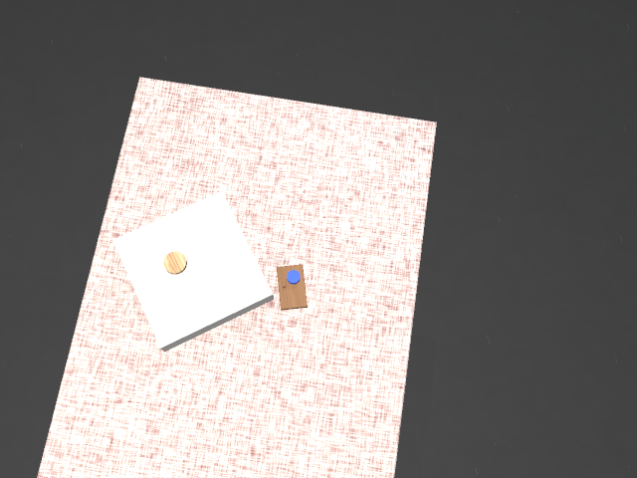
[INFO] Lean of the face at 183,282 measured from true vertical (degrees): 90 degrees
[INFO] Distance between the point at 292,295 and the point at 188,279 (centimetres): 15.8 cm
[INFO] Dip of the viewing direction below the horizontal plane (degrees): 73 degrees
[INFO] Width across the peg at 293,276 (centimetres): 2.1 cm
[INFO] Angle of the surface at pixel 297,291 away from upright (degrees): 90 degrees
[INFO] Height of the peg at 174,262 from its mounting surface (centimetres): 0.8 cm
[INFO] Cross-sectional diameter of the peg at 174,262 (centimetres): 3.4 cm
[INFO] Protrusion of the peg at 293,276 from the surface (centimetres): 0.9 cm
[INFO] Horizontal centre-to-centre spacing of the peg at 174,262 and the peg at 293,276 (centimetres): 17.8 cm
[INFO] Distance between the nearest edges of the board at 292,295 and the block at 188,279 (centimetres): 0.9 cm
